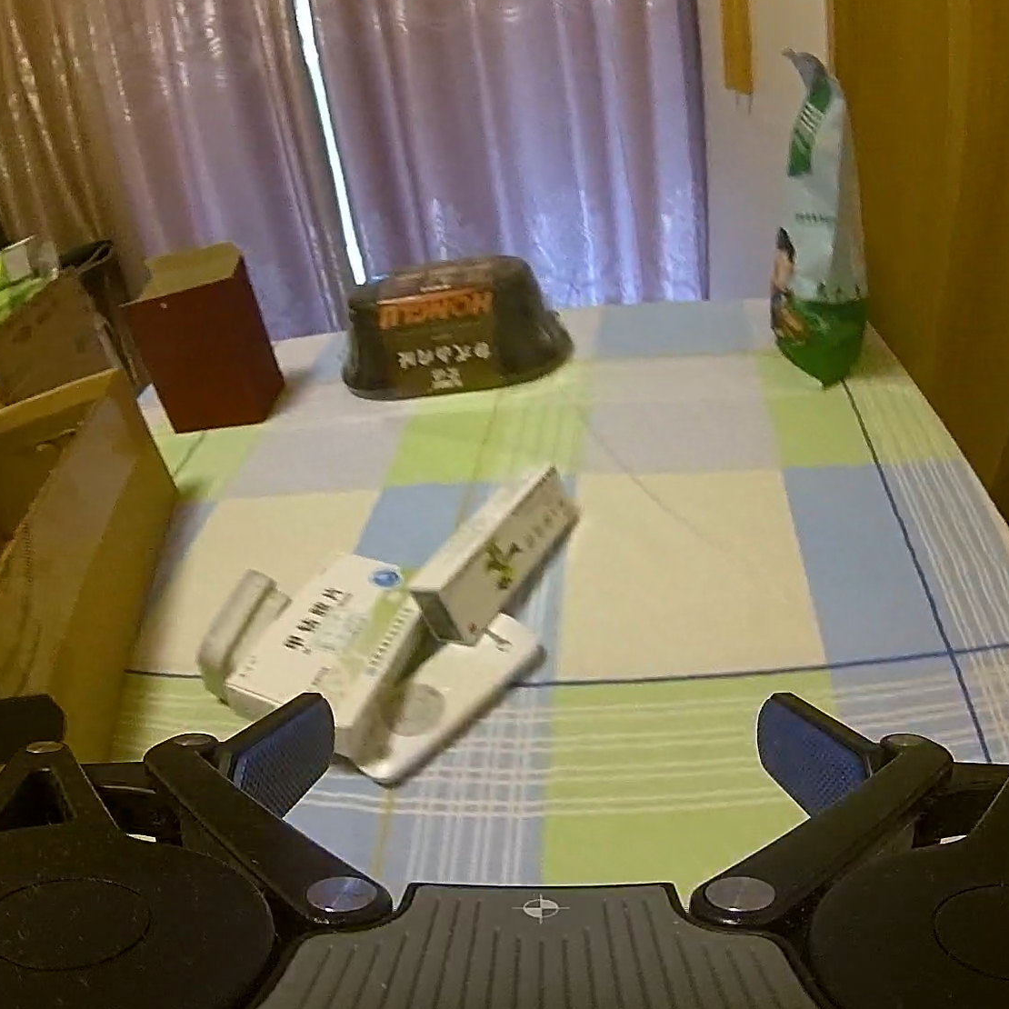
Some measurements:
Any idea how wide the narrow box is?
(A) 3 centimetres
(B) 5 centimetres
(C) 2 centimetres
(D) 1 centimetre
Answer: (B)
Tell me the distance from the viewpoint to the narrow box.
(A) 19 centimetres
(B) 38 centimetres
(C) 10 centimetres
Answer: (B)
